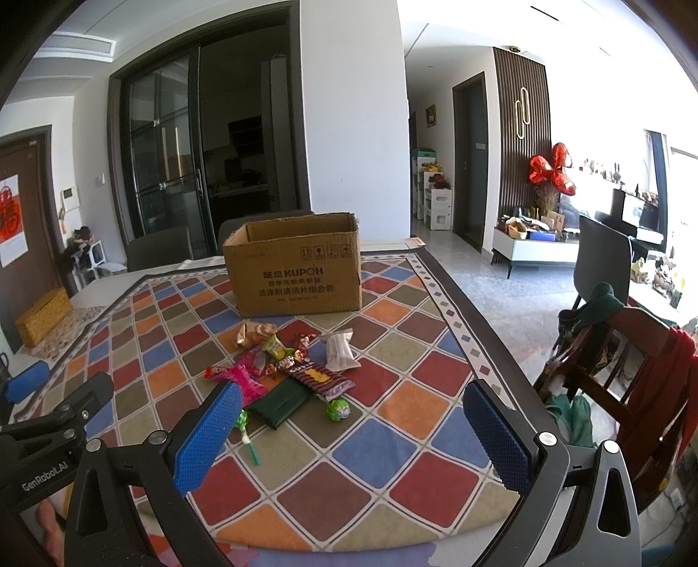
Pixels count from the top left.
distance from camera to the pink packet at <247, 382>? 30.6 cm.
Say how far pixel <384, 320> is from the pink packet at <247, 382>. 24.9 cm.
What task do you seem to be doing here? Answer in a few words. Packing snacks into a box
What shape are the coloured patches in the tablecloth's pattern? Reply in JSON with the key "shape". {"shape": "diamond"}
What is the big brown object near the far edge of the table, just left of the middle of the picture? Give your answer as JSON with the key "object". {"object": "cardboard box"}
